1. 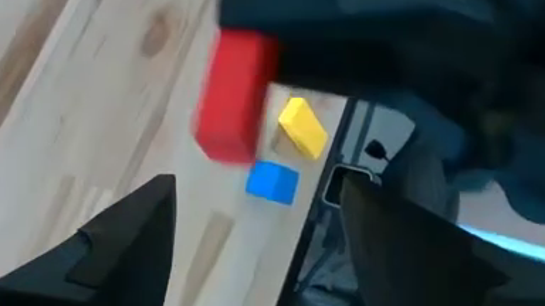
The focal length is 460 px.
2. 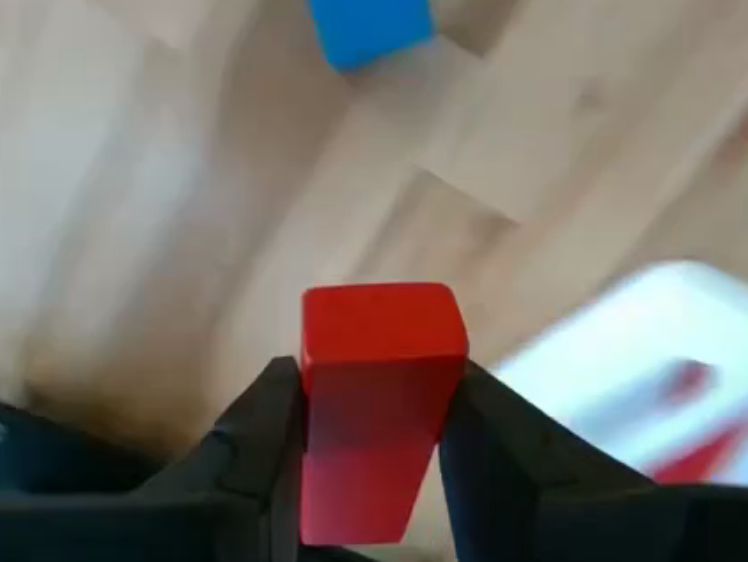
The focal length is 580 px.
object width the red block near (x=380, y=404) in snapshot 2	23 mm
